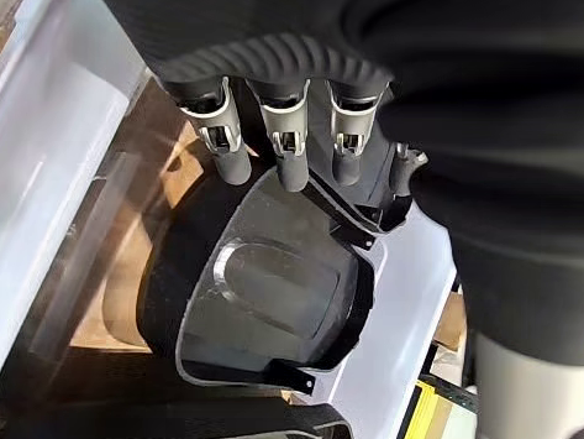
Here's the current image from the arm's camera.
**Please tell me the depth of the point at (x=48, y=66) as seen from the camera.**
0.179 m

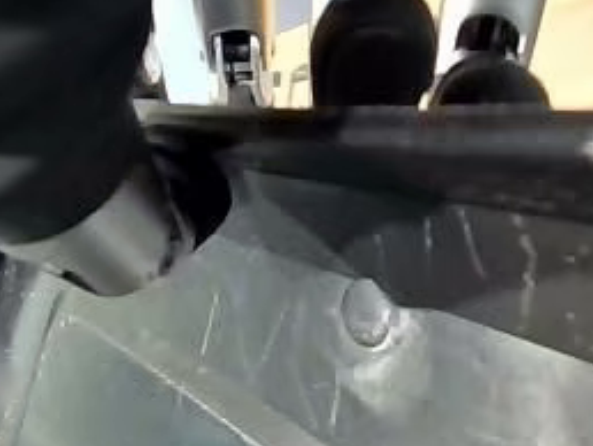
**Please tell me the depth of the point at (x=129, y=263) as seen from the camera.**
0.101 m

